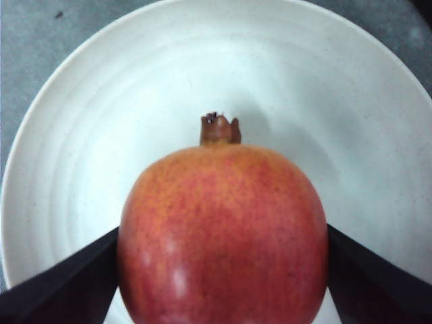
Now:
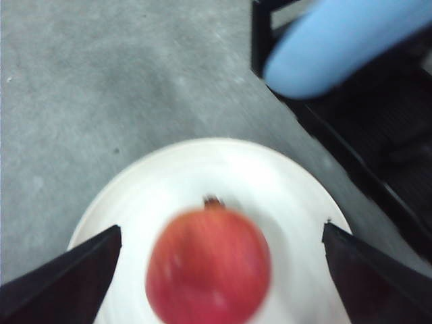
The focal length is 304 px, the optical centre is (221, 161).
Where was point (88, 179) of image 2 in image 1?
[22, 66]
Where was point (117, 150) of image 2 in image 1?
[59, 14]
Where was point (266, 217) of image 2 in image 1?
[306, 128]
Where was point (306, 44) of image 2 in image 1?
out of view
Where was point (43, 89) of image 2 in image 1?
out of view
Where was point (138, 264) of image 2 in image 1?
[115, 196]
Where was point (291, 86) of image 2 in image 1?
out of view
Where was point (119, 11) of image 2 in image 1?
out of view
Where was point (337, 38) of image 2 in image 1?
out of view
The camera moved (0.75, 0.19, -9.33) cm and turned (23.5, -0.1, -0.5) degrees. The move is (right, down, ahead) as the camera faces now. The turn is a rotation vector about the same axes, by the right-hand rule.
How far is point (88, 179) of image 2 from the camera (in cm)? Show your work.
Match in image 1: (22, 66)
Lens distortion: small
Corrected for the turn = (22, 66) rotated by (-23.5, 0.1, 0.5) degrees = (31, 192)
Disparity in x = 31 - 88 = -57 px
Pixels from centre = 31 - 221 = -190 px
Depth = (focal length * move right - pixels from centre * move ahead) / disparity = (304 * 0.75 - (-190) * (-9.33)) / (-57) = (228 - 1772.7) / (-57) = -1544.7 / (-57) = 27.1 cm
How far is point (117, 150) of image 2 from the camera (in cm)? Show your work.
Match in image 1: (59, 14)
Lens distortion: small
Corrected for the turn = (59, 14) rotated by (-23.5, 0.1, 0.5) degrees = (76, 148)
Disparity in x = 76 - 117 = -41 px
Pixels from centre = 76 - 221 = -145 px
Depth = (focal length * move right - pixels from centre * move ahead) / disparity = (304 * 0.75 - (-145) * (-9.33)) / (-41) = (228 - 1352.85) / (-41) = -1124.85 / (-41) = 27.4 cm
